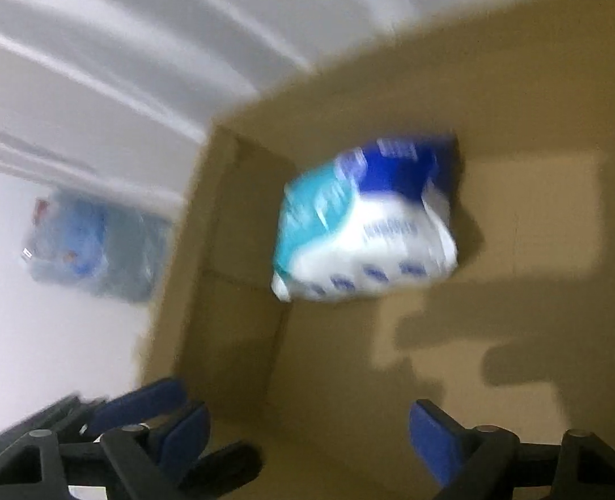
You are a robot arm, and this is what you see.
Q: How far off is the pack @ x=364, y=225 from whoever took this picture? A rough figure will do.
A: About 21 cm
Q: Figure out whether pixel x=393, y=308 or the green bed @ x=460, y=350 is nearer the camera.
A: Green bed not visible
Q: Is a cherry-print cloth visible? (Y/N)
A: N
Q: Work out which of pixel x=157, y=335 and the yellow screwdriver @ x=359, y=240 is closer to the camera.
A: Not in view
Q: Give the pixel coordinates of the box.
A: x=568, y=107
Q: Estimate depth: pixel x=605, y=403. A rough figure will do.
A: About 14 cm
